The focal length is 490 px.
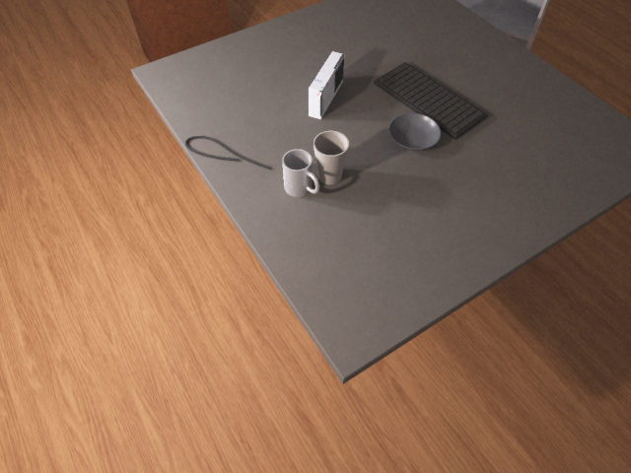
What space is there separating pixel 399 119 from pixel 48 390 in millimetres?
1389

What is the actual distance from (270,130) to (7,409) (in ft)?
4.015

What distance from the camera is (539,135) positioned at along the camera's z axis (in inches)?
51.09

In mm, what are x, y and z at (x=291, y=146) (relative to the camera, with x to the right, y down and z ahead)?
(-62, -233, 1275)

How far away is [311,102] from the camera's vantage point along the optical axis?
1299 millimetres

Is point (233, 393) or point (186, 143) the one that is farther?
point (233, 393)

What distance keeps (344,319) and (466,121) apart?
65.6 cm

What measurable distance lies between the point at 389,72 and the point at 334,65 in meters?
0.196

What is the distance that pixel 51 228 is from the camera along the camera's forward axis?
197.3 cm

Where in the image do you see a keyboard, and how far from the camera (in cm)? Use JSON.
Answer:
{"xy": [431, 100], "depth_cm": 135.2}

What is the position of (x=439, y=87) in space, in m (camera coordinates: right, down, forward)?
(0.346, -0.418, 1.382)

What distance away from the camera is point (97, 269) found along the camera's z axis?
1864 millimetres

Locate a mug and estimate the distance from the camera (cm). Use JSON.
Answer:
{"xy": [299, 178], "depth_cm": 112.5}

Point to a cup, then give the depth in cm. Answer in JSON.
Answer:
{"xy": [326, 163], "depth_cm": 112.6}

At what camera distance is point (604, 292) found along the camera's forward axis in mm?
1811

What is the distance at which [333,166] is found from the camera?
1.135m

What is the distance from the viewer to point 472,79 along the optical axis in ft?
4.687

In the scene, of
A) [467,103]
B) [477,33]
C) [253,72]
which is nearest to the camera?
[467,103]

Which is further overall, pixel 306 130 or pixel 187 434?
pixel 187 434

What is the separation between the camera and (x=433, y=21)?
159.5 centimetres
